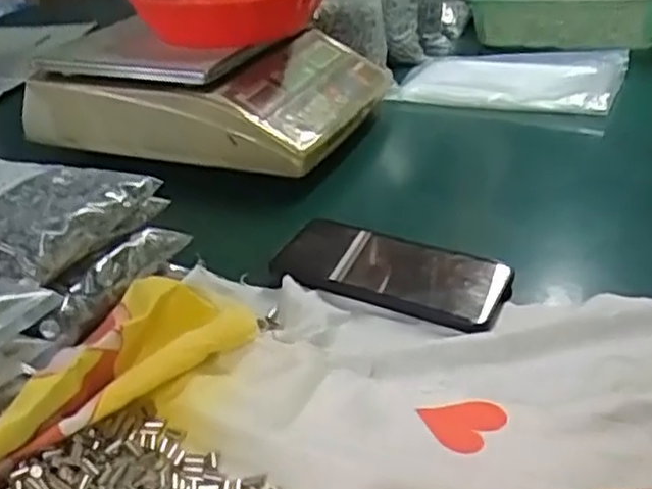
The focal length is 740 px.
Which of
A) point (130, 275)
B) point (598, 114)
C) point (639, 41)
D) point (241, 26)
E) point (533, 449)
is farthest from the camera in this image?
point (639, 41)

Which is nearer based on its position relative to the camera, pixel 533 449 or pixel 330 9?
pixel 533 449

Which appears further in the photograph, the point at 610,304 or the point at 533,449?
the point at 610,304

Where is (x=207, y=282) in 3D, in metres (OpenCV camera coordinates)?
(-0.086, 0.027, 0.531)

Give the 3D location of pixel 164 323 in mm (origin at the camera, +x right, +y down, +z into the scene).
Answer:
(-101, 49, 457)

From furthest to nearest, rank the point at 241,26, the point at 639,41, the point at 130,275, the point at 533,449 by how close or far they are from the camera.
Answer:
the point at 639,41 → the point at 241,26 → the point at 130,275 → the point at 533,449

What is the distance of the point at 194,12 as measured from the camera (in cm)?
70.4

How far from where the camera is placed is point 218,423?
1.307 ft

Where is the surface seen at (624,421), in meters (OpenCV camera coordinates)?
(0.159, 0.094, 0.400)

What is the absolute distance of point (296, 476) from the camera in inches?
14.59

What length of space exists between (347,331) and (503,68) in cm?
54.4

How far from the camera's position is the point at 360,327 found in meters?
0.490

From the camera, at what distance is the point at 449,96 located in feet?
2.868

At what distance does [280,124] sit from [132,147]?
156mm

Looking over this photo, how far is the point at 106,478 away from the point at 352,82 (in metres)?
0.537

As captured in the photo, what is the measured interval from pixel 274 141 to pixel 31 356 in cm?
33.2

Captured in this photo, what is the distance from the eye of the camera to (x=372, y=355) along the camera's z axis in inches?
17.89

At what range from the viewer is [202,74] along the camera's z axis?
2.168 feet

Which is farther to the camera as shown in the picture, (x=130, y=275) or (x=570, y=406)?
(x=130, y=275)

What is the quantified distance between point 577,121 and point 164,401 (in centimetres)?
56.9

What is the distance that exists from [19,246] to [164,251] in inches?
4.40

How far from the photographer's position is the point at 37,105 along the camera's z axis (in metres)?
0.739

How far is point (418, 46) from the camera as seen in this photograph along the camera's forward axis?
3.330ft
